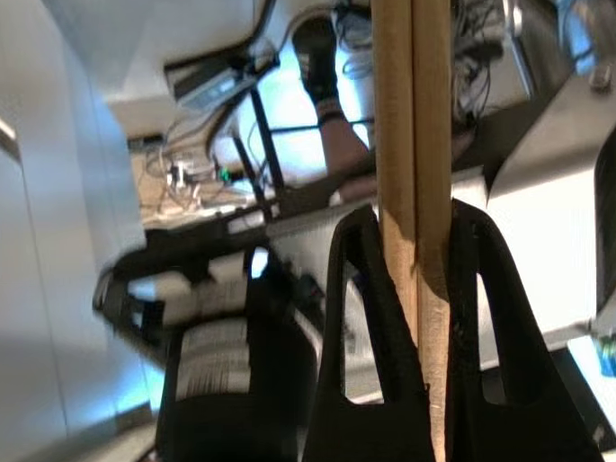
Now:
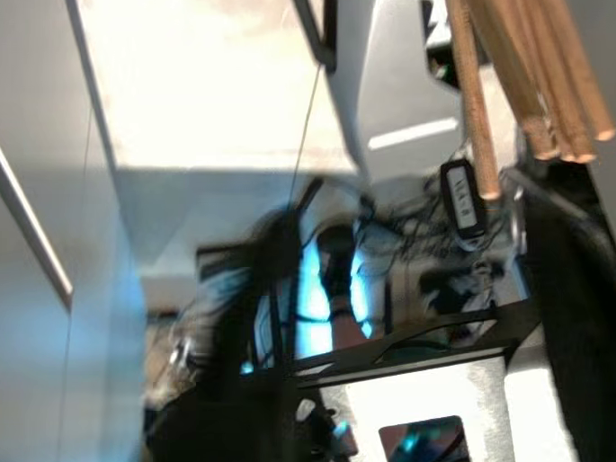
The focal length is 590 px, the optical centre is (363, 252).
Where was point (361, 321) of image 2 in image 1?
[354, 123]
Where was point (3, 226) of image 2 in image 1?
out of view
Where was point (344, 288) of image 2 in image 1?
[330, 90]
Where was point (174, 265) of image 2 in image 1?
[143, 86]
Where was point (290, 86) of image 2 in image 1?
out of view
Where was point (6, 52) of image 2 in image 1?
out of view
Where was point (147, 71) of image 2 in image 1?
out of view
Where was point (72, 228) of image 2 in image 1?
out of view
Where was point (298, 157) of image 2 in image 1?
out of view
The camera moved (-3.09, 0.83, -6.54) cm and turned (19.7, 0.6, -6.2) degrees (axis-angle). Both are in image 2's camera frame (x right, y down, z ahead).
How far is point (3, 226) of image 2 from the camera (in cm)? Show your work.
Same point in image 1: out of view, so can't triangulate
Estimated depth ~ 51.1 cm
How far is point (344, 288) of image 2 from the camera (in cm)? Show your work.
Same point in image 1: (330, 90)
Lens distortion: small
With the camera's turn undone = (330, 90) rotated by (-19.7, -0.6, 6.2) degrees = (331, 294)
Parallax in x = 331 - 344 = -13 px
Pixels from centre = 331 - 363 = -32 px
Depth = (focal length * move right - pixels from centre * move ahead) / parallax = (590 * (-3.09) - (-32) * (-6.54)) / (-13) = (-1823.1 - 209.28) / (-13) = -2032.38 / (-13) = 156.3 cm
